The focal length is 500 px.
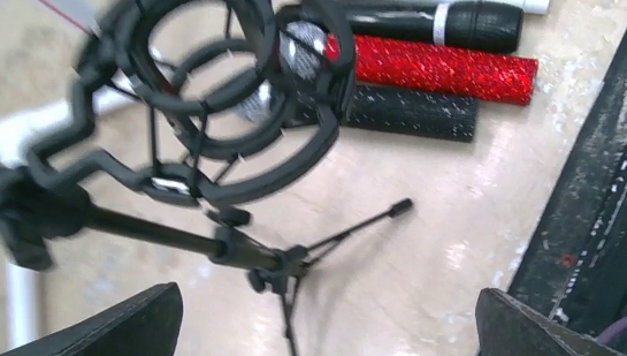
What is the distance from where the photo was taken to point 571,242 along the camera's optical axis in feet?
1.261

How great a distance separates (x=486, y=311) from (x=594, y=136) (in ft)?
1.097

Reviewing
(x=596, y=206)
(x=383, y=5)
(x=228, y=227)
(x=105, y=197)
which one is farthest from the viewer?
(x=105, y=197)

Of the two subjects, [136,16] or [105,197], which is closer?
[136,16]

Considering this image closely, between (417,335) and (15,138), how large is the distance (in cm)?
46.9

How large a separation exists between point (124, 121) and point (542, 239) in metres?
0.438

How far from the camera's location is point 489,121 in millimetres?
430

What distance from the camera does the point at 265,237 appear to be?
0.470 meters

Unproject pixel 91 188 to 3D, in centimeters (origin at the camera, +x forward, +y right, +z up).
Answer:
(54.9, -23.6, -1.2)

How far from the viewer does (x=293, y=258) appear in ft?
1.284

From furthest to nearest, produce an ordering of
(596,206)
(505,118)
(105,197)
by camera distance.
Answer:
(105,197)
(505,118)
(596,206)

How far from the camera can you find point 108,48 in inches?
7.28

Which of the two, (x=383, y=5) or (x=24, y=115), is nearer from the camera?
(x=383, y=5)

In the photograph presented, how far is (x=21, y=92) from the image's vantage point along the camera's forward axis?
617 mm

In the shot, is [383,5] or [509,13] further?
[383,5]

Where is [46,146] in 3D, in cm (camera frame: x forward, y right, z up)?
(17.4, -8.9, 1.0)

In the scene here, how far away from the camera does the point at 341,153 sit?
46.7 cm

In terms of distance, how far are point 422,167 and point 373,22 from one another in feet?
0.456

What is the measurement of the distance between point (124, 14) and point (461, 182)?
31.6 cm

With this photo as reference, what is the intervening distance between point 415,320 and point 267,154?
210 mm

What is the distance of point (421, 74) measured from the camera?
42.5cm

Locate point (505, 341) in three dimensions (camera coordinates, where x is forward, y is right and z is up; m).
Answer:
(0.115, 0.047, -0.040)

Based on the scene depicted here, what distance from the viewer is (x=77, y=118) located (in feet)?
0.587
